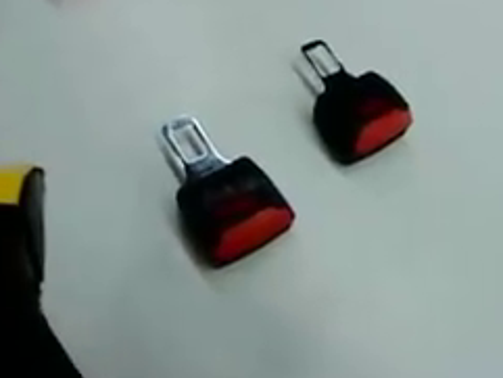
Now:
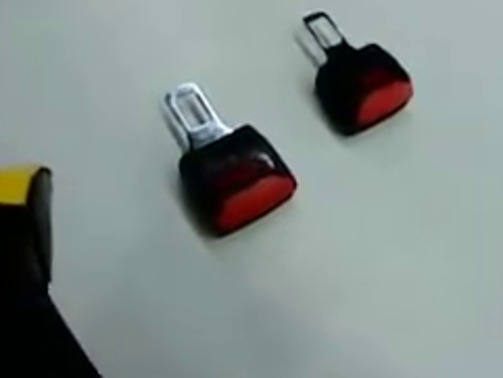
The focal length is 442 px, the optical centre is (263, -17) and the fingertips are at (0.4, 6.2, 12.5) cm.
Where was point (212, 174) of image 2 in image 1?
[211, 204]
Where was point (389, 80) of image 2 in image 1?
[387, 109]
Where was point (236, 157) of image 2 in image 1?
[233, 189]
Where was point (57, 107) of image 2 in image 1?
[55, 136]
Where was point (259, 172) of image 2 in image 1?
[257, 203]
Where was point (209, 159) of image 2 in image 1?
[207, 190]
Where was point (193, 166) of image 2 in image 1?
[191, 197]
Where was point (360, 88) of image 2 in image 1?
[358, 117]
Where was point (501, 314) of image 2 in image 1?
out of view
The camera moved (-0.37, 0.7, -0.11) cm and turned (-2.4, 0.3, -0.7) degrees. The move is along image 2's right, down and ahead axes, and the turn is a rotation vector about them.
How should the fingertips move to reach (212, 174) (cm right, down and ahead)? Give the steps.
Match in image 1: (211, 204)
Lens distortion: too large to triangulate
Depth ≈ 20.5 cm
Right of the camera ≈ -2.5 cm
Down from the camera ≈ 9.5 cm
From the fingertips = (right, down, depth) - fingertips = (-2.5, 9.5, 20.5) - (0.4, 6.2, 12.5) = (-2.9, 3.3, 8.0) cm
Would closing now pinch that exact spot? no
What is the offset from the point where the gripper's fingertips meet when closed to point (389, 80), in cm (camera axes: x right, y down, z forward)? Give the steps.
Match in image 1: (387, 109)
Lens distortion: too large to triangulate
Depth ≈ 25.5 cm
Right of the camera ≈ 7.6 cm
Down from the camera ≈ 5.9 cm
From the fingertips = (right, down, depth) - fingertips = (7.6, 5.9, 25.5) - (0.4, 6.2, 12.5) = (7.2, -0.3, 13.0) cm
Would closing now pinch that exact spot? no
